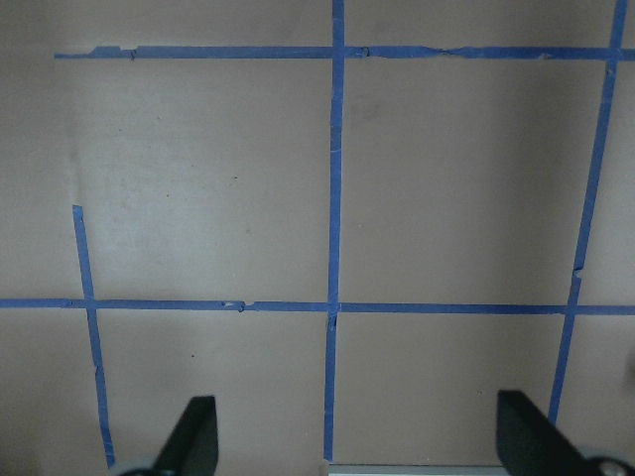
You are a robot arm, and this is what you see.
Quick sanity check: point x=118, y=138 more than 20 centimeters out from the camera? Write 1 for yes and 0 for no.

1

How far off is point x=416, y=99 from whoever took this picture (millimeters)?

411 millimeters.

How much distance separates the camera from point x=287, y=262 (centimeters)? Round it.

46 centimeters.

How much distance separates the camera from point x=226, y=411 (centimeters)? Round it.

51 centimeters.

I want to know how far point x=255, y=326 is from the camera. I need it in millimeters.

477 millimeters.

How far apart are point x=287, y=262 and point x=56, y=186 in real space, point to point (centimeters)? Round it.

23 centimeters.

